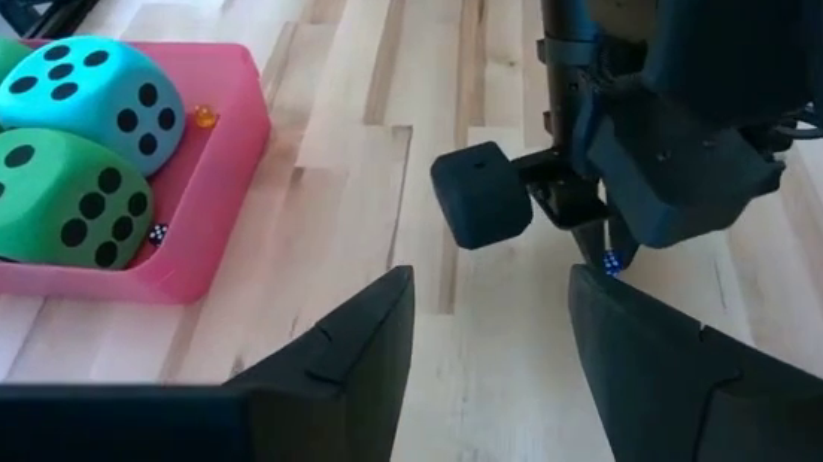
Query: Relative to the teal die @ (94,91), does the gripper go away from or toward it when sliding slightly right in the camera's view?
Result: Away from
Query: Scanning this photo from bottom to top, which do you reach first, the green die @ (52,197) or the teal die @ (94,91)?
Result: The green die
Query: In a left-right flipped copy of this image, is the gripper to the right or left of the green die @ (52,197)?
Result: Left
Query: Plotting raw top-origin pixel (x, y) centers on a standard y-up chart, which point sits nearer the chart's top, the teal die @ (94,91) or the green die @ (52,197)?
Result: The green die
